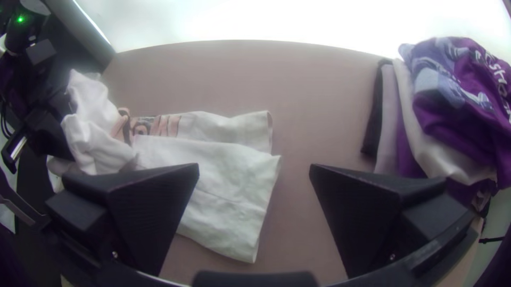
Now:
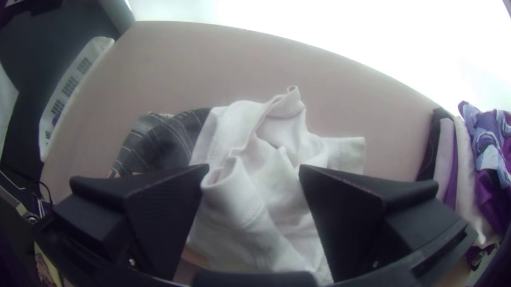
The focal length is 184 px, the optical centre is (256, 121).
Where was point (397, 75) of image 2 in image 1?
[337, 43]
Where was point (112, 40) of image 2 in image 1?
[98, 74]
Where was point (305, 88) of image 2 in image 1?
[250, 75]
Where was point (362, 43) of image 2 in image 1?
[302, 25]
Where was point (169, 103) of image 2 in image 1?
[151, 112]
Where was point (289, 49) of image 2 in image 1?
[236, 47]
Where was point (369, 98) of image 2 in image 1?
[307, 69]
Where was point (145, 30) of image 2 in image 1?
[125, 60]
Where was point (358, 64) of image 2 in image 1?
[297, 43]
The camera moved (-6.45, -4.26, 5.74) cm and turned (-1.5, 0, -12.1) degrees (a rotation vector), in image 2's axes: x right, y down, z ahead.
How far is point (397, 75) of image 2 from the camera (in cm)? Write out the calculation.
Same point in image 1: (337, 43)
Lens distortion: too large to triangulate
Estimated depth ≈ 25.1 cm
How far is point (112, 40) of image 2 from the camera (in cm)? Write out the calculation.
Same point in image 1: (98, 74)
Lens distortion: too large to triangulate
Estimated depth ≈ 46.5 cm
